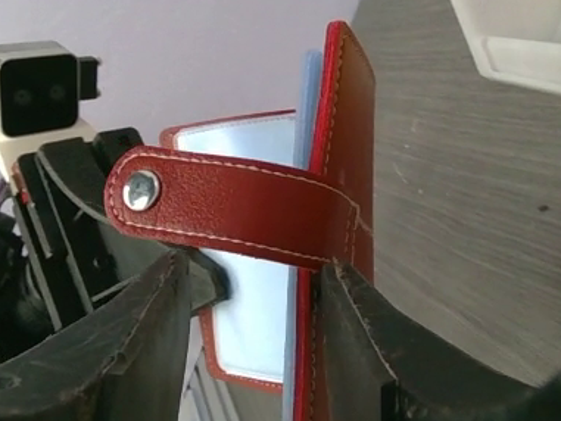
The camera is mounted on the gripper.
Say which is nearer to the lens: the spot at pixel 501,203 or the spot at pixel 159,178.
=> The spot at pixel 159,178.
Say which is nearer to the lens: the spot at pixel 505,52 or the spot at pixel 360,87.
=> The spot at pixel 360,87.
Say which is nearer to the lens: the spot at pixel 436,208 or the spot at pixel 557,301.
=> The spot at pixel 557,301.
